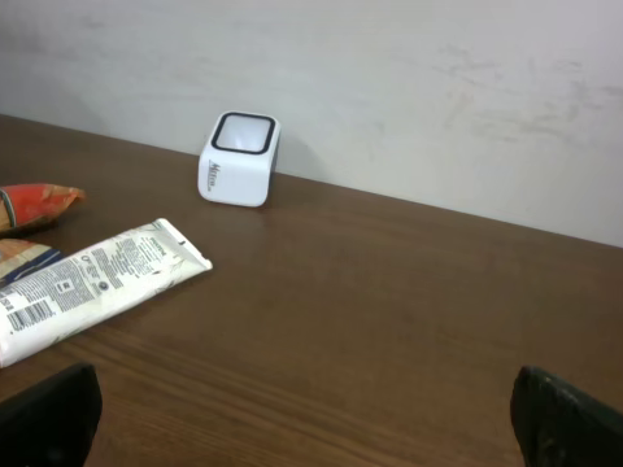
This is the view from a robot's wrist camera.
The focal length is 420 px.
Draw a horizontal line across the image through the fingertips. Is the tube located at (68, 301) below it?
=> Nope
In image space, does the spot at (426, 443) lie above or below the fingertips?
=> Below
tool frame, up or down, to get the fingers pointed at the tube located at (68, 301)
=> Down
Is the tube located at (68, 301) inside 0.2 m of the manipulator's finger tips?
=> Nope
